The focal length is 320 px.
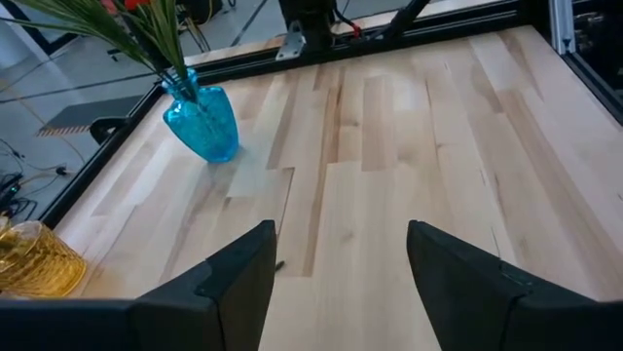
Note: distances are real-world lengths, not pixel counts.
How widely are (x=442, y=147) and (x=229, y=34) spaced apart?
3322mm

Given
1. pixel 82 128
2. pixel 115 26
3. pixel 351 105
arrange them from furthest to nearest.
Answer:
1. pixel 82 128
2. pixel 351 105
3. pixel 115 26

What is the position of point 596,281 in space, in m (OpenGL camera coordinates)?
(0.214, -0.078, -0.237)

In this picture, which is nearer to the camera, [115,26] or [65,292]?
[115,26]

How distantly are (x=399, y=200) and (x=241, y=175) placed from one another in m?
0.215

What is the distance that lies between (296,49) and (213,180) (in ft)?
1.085

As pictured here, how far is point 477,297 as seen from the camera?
0.223ft

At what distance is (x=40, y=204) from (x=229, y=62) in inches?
88.67

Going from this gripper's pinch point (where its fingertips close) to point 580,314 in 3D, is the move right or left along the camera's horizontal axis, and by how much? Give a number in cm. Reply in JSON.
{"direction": "right", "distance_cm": 2.8}

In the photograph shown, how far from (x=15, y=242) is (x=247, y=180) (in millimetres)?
250

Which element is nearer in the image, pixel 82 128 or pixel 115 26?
pixel 115 26

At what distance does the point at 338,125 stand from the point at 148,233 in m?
0.291

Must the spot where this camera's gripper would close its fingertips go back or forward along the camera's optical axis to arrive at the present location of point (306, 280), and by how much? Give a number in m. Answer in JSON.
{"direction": "forward", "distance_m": 0.190}

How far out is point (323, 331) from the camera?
0.863ft

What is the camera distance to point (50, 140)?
2799 millimetres

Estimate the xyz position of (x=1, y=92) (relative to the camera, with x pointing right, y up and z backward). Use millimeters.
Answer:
(-4103, 1128, -4100)

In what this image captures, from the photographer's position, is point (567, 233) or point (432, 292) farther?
point (567, 233)

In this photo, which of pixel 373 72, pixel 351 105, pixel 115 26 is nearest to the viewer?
pixel 115 26

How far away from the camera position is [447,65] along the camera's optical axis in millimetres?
488

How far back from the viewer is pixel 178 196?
0.435 meters

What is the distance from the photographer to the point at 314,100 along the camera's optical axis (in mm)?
517

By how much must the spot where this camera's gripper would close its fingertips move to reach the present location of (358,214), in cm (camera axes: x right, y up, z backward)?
(3.7, -1.9, -22.8)

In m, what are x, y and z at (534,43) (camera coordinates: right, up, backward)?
(0.333, 0.203, -0.470)

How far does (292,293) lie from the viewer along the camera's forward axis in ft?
0.962

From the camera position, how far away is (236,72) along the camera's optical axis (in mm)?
645

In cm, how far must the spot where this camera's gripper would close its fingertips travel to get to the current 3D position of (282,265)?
22.2

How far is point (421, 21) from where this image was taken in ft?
1.873
